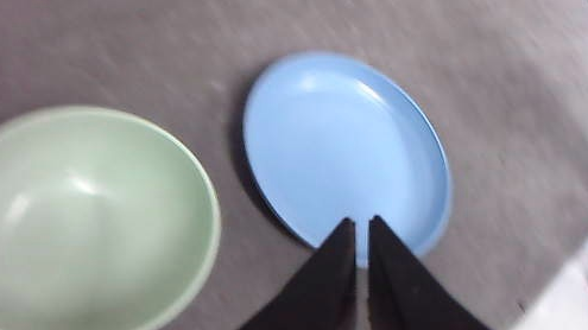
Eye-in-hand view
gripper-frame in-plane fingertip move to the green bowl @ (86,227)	17 centimetres left, then 12 centimetres down.
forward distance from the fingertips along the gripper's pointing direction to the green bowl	18 centimetres.
